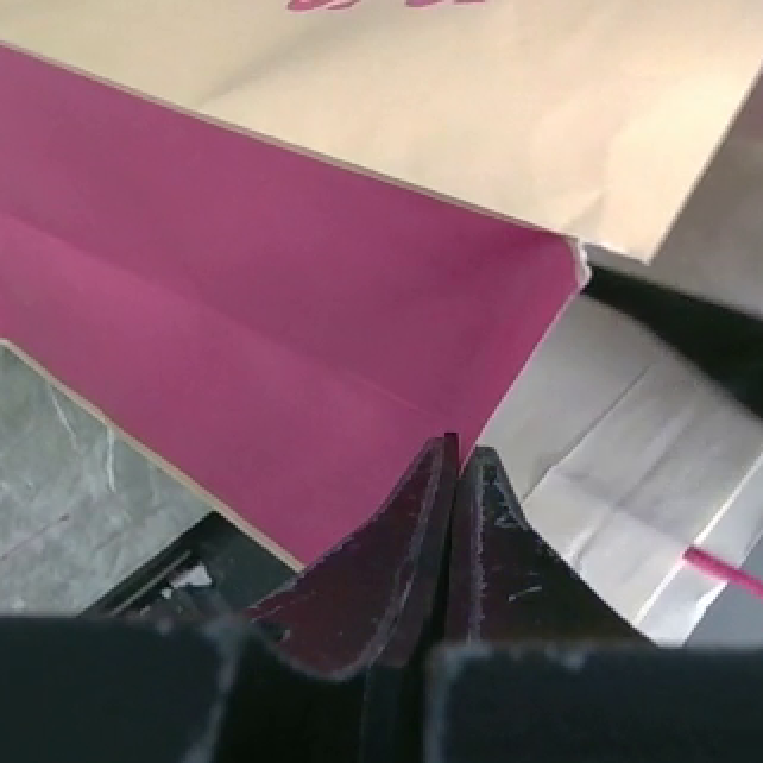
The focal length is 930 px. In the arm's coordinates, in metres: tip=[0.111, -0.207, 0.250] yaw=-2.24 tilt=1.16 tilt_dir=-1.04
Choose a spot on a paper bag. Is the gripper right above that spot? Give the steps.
Paper bag: at (386, 122)
Spot straight below the gripper: (327, 461)
Gap right in the image ≈ -0.025 m (as if seen from straight overhead; perspective puts the point's pixel right of the landing spot)
Gap up in the image ≈ 0.046 m
Image right, in the arm's axes = (cos(yaw), sin(yaw)) = (cos(-2.24), sin(-2.24)) = (-0.620, -0.784)
Image up, in the arm's axes = (-sin(yaw), cos(yaw)) = (0.784, -0.620)
Move = gap right × image right + gap up × image up = -0.025 × (-0.620, -0.784) + 0.046 × (0.784, -0.620) = (0.052, -0.009) m
Target = tip + move = (0.111, -0.207) + (0.052, -0.009) = (0.163, -0.216) m
Distance to move = √(0.052² + (-0.009)²) = 0.053 m
Lined up (within 0.02 m)? 0.053 ≥ 0.02, so no
